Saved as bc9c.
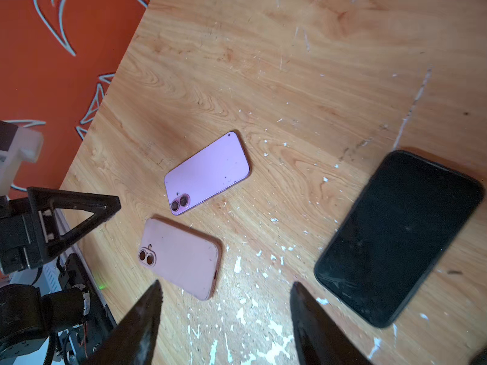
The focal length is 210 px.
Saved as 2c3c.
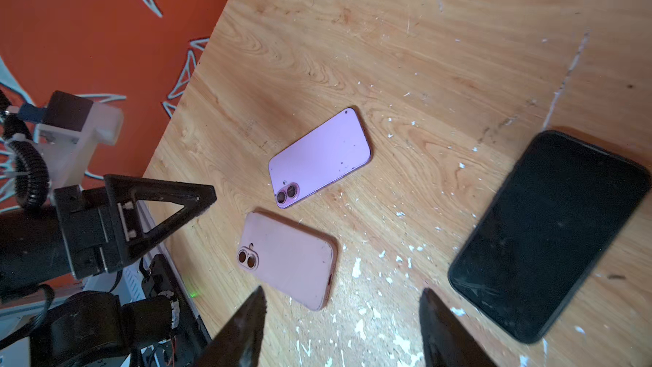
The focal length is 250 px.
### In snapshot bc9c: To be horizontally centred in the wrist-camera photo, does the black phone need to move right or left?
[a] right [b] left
[b]

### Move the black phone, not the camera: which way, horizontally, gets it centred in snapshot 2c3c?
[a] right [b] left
[b]

